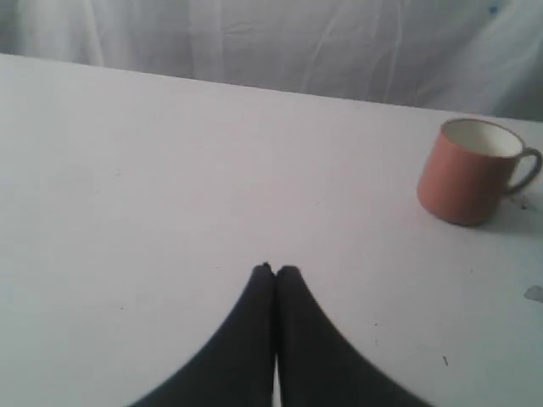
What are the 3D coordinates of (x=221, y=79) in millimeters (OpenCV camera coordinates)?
(-92, -201, 798)

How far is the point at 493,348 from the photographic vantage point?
0.32 meters

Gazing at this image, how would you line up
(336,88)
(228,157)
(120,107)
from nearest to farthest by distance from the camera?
1. (228,157)
2. (120,107)
3. (336,88)

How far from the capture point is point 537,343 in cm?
33.0

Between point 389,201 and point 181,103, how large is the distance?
14.68 inches

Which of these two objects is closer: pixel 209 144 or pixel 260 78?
pixel 209 144

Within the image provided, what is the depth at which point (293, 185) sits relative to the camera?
49.3 centimetres

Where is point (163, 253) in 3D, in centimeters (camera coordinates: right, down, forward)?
(-9.8, 6.4, 38.6)

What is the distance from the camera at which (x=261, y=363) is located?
0.233 feet

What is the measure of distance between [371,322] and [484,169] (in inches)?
7.30

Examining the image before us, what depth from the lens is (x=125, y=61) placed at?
0.82 metres

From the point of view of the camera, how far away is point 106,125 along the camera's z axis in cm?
58.7

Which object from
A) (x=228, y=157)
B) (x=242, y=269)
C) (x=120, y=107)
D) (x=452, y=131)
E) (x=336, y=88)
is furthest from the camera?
(x=336, y=88)

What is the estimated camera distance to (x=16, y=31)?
83.6 centimetres

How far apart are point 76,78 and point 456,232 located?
64.9cm

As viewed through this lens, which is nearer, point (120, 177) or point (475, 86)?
point (120, 177)

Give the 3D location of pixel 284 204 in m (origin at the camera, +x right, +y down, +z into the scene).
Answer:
(0.016, 0.022, 0.460)

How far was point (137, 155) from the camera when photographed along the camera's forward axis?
528 mm

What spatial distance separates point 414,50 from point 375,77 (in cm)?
7.5

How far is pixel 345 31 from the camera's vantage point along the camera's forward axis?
70.3cm

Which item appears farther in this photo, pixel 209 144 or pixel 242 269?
pixel 209 144

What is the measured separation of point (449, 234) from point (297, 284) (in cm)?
37.7

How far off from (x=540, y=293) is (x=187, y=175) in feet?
1.23
